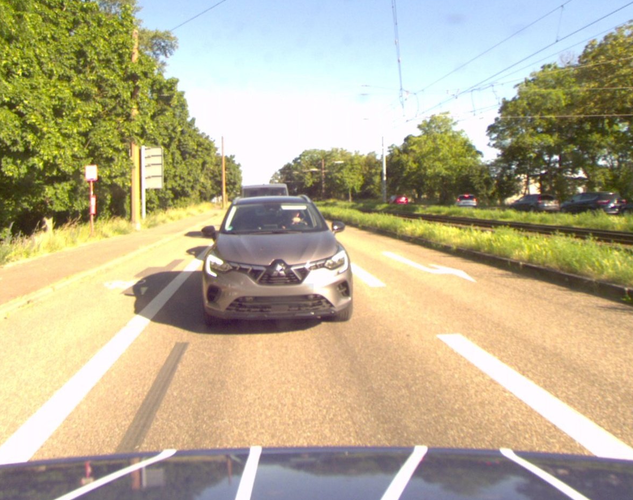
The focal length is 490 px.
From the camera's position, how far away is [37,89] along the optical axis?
1186 cm

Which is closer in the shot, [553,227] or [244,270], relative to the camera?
[244,270]

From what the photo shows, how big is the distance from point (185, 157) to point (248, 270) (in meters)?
43.9

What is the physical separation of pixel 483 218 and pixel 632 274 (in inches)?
861

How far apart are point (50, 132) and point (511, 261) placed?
11794 millimetres

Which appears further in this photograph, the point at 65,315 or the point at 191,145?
the point at 191,145

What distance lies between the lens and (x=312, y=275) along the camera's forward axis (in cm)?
541

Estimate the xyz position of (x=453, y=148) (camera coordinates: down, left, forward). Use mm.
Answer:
(-14207, -18253, 68802)

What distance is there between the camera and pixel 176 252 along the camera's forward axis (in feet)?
51.4

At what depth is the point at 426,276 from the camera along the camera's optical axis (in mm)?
10154

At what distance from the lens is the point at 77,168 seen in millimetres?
19848

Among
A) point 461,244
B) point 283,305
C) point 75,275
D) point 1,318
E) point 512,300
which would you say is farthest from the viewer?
point 461,244

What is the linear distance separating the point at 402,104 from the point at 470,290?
710 inches

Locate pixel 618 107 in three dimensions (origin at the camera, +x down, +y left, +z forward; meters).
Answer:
(-9.86, -20.25, 35.34)

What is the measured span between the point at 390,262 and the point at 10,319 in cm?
832

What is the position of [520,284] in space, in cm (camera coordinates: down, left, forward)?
(57, -352, 927)

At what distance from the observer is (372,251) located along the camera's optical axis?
14758 millimetres

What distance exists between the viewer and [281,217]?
6932 millimetres

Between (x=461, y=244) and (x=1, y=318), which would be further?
(x=461, y=244)

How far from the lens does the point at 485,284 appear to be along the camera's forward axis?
935 cm

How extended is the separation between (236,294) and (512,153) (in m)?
53.8

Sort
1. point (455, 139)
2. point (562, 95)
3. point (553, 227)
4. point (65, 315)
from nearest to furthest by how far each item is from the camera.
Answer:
point (65, 315)
point (553, 227)
point (562, 95)
point (455, 139)

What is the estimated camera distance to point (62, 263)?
12583 millimetres
